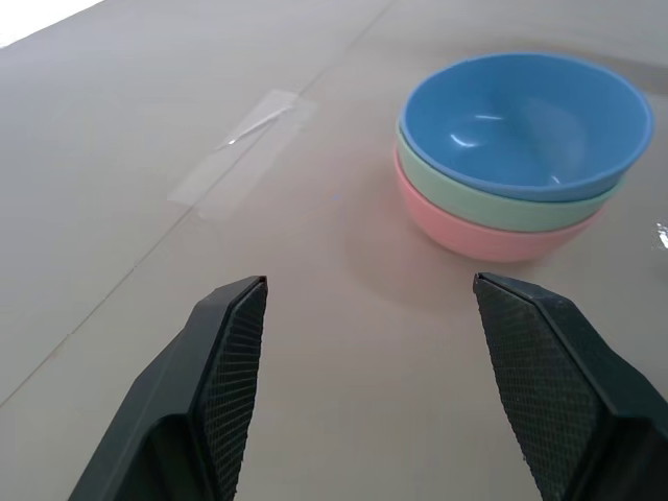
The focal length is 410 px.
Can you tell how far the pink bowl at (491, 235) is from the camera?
239 mm.
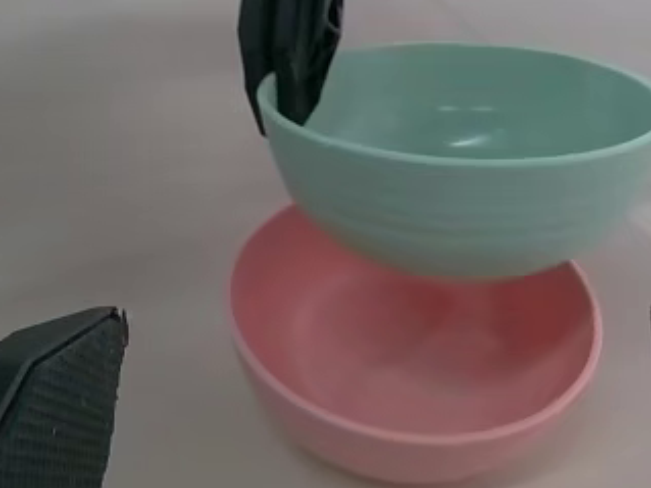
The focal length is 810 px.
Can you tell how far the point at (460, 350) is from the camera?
324 mm.
